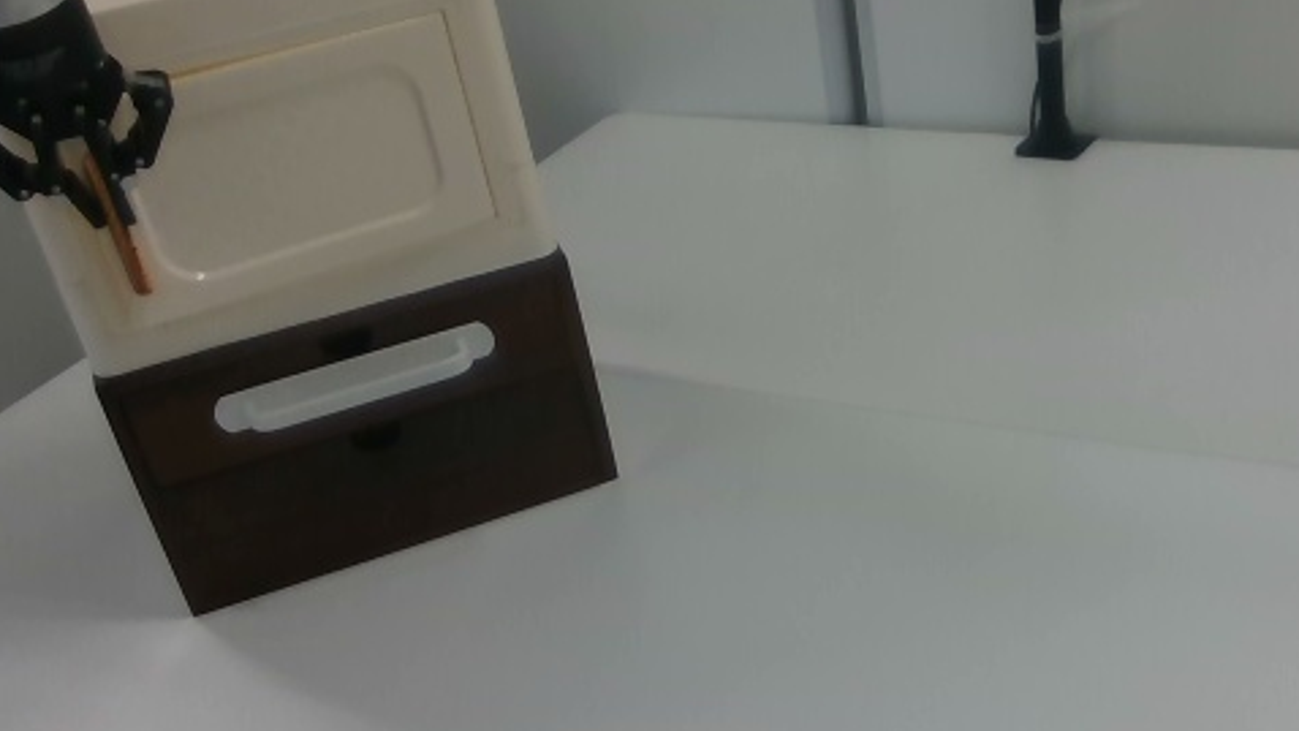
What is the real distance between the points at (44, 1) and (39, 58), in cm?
3.9
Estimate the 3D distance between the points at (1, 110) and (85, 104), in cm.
4.8
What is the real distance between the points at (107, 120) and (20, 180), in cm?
6.9
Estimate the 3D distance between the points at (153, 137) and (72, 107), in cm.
5.4
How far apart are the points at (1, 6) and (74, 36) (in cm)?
5.3
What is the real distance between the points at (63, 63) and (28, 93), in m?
0.03
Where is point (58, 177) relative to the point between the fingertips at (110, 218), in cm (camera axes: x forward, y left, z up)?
-5.2, 1.1, 1.7
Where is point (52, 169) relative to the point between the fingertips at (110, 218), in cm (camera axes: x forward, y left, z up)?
-5.8, 1.1, 2.1
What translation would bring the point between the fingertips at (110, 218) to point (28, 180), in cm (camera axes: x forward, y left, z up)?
-5.8, 2.7, 1.5
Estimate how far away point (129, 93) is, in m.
1.03
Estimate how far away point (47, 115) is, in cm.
101.3
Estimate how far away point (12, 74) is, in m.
0.96
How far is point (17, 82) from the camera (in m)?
0.96
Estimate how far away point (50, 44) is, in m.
0.96
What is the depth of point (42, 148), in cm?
102.2
